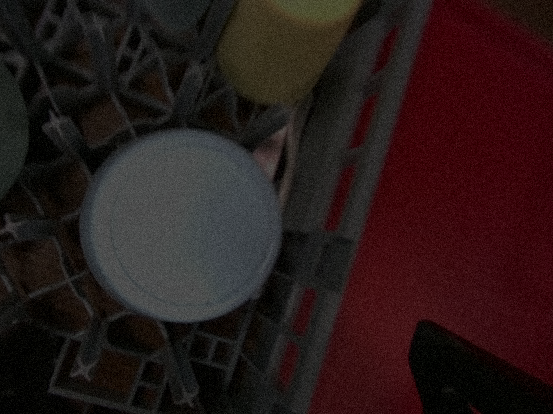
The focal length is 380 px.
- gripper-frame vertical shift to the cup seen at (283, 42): Up 64mm.
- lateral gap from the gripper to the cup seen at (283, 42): Right 28mm.
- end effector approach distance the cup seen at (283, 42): 147mm.
